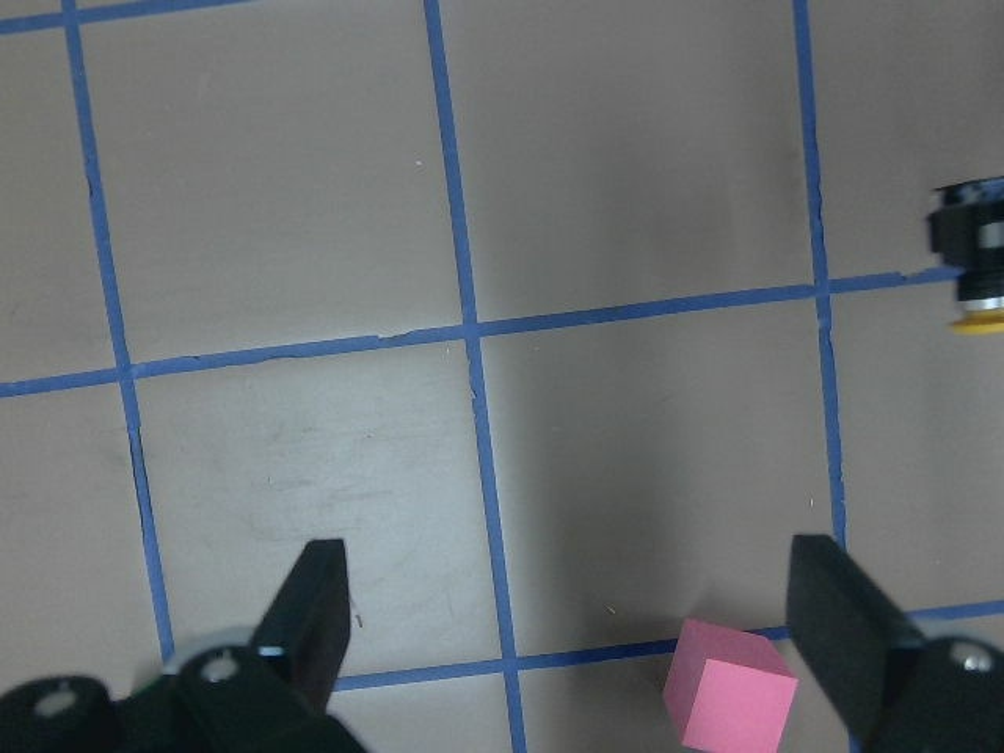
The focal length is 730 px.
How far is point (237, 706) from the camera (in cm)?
9.1
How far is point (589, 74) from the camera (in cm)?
48.2
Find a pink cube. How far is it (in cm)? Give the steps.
Position in the image: (730, 683)
Opposite edges: (669, 676), (789, 709)
Span in pixels = sqrt((789 - 669)^2 + (709 - 676)^2) = 124 px
True span: about 7.7 cm
Distance from the camera = focal length * true span / span in pixels = 730 * 7.7 / 124 = 45.3 cm
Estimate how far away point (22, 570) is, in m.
0.508
